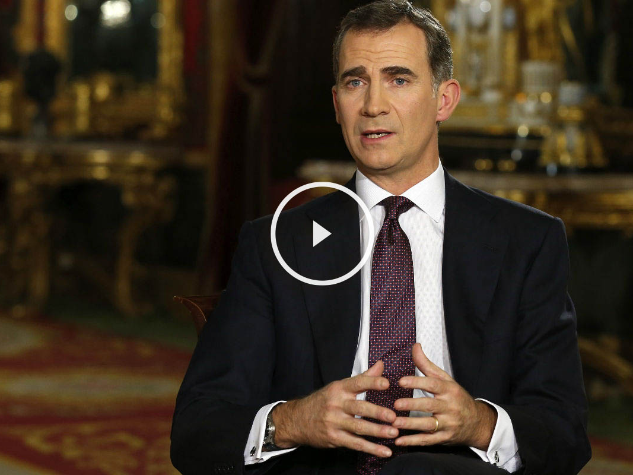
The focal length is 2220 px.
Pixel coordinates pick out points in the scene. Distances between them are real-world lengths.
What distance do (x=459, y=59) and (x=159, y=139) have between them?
392 cm

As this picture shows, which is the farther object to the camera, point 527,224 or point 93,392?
point 93,392

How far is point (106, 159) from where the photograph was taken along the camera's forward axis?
1394 centimetres

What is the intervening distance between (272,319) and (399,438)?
618 millimetres

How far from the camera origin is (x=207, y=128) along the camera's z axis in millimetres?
14115

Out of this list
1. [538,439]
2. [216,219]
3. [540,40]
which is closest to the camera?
[538,439]

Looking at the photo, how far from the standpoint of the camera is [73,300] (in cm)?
1586

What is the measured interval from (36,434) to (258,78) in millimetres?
4588

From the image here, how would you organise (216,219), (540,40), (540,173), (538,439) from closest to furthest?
1. (538,439)
2. (540,173)
3. (540,40)
4. (216,219)

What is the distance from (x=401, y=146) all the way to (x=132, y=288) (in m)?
11.6

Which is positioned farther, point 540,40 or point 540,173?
point 540,40

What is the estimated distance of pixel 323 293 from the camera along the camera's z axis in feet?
12.4

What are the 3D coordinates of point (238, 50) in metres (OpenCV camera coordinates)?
(-0.45, -1.09, 12.98)

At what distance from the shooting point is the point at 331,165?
10.0m

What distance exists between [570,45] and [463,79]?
2.00 feet

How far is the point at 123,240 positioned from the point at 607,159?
4427 millimetres

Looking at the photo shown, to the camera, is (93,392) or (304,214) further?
(93,392)

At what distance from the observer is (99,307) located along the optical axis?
15.3 m

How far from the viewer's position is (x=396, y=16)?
368cm

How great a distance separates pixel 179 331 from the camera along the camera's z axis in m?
13.5

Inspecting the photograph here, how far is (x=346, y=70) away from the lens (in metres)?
3.71

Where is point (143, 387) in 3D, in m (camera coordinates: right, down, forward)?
(-0.82, 0.71, 10.51)

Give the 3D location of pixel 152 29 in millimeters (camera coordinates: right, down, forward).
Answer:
(-1115, -1416, 15130)
